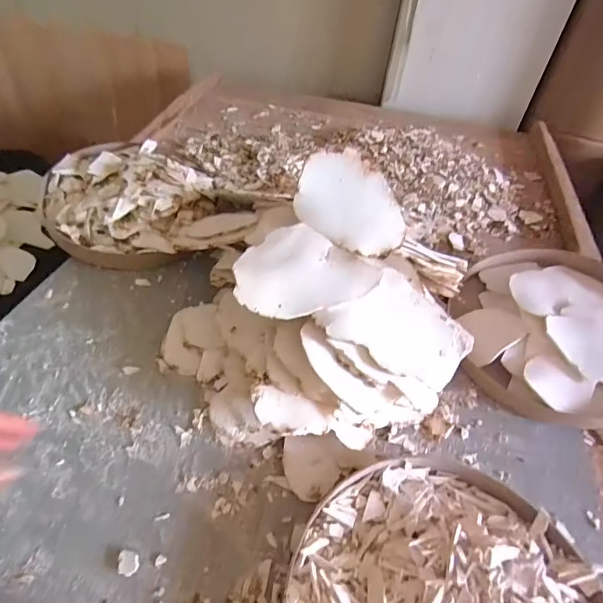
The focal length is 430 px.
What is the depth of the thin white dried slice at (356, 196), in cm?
58.2
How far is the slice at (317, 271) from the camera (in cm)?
54.9
